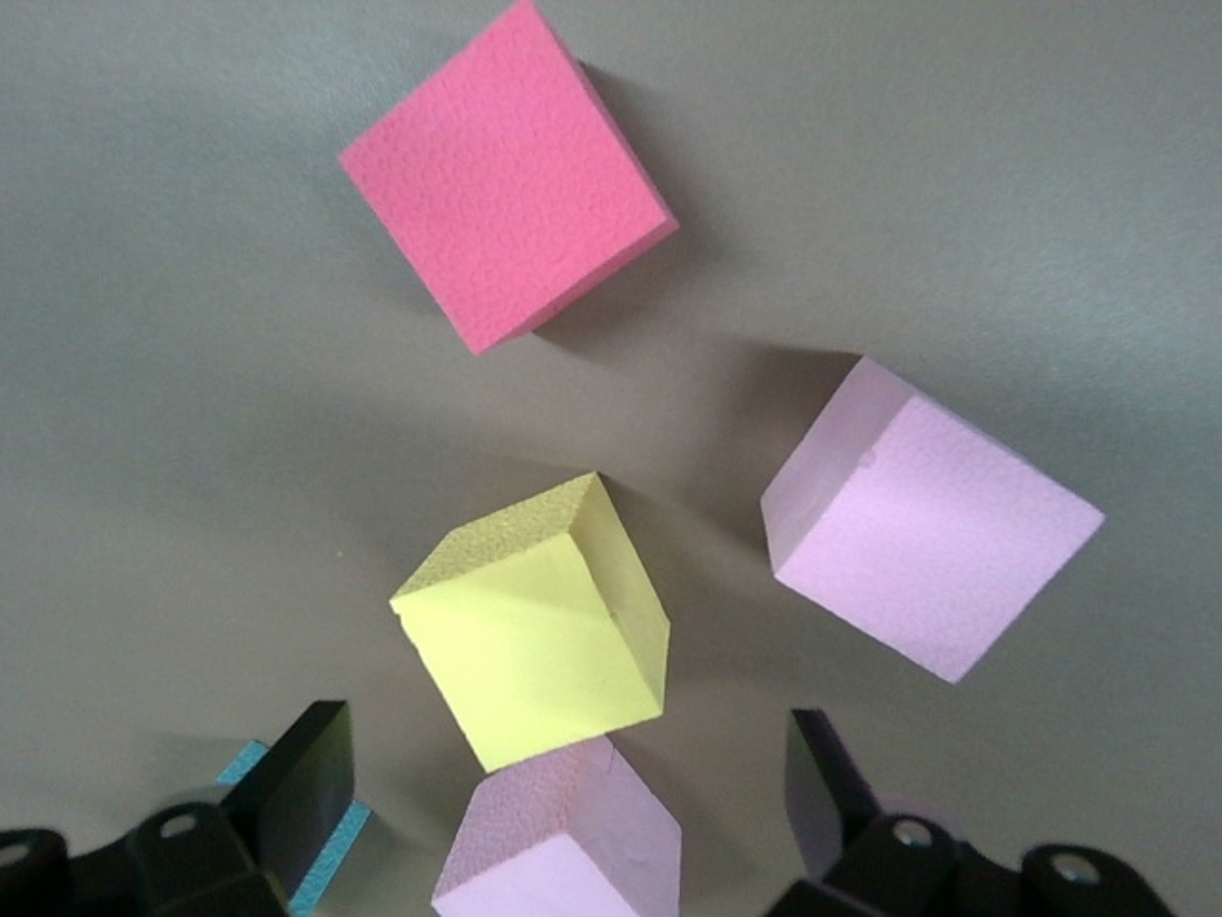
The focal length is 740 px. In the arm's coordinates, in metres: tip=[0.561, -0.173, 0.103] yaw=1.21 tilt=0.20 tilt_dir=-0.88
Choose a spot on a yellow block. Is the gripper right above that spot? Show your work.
Yellow block: at (531, 616)
Going straight down, the gripper lands at: (597, 639)
Error right in the picture ≈ -0.019 m
Error up in the picture ≈ 0.007 m
Picture right, in the arm's axes = (cos(yaw), sin(yaw)) = (cos(1.21), sin(1.21)) = (0.353, 0.936)
Picture up, in the arm's axes = (-sin(yaw), cos(yaw)) = (-0.936, 0.353)
Move = error right · picture right + error up · picture up = -0.019 · (0.353, 0.936) + 0.007 · (-0.936, 0.353) = (-0.013, -0.015) m
Goal = tip + move = (0.561, -0.173) + (-0.013, -0.015) = (0.548, -0.188) m
Length of the move = √((-0.013)² + (-0.015)²) = 0.01985 m
Lined up (within 0.02 m)? 0.01985 < 0.02, so yes
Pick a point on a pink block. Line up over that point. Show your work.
Pink block: at (905, 520)
Going straight down, the gripper lands at: (597, 639)
Error right in the picture ≈ 0.081 m
Error up in the picture ≈ 0.039 m
Picture right, in the arm's axes = (cos(yaw), sin(yaw)) = (cos(1.21), sin(1.21)) = (0.353, 0.936)
Picture up, in the arm's axes = (-sin(yaw), cos(yaw)) = (-0.936, 0.353)
Move = error right · picture right + error up · picture up = 0.081 · (0.353, 0.936) + 0.039 · (-0.936, 0.353) = (-0.008, 0.090) m
Goal = tip + move = (0.561, -0.173) + (-0.008, 0.090) = (0.553, -0.083) m
Length of the move = √((-0.008)² + 0.090²) = 0.090 m
Lined up before the move (within 0.02 m)? 0.090 ≥ 0.02, so no
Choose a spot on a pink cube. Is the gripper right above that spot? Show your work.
Pink cube: at (566, 835)
Going straight down, the gripper lands at: (597, 639)
Error right in the picture ≈ -0.012 m
Error up in the picture ≈ -0.072 m
Picture right, in the arm's axes = (cos(yaw), sin(yaw)) = (cos(1.21), sin(1.21)) = (0.353, 0.936)
Picture up, in the arm's axes = (-sin(yaw), cos(yaw)) = (-0.936, 0.353)
Move = error right · picture right + error up · picture up = -0.012 · (0.353, 0.936) + (-0.072) · (-0.936, 0.353) = (0.063, -0.037) m
Goal = tip + move = (0.561, -0.173) + (0.063, -0.037) = (0.624, -0.210) m
Length of the move = √(0.063² + (-0.037)²) = 0.073 m
Lined up (within 0.02 m)? 0.073 ≥ 0.02, so no
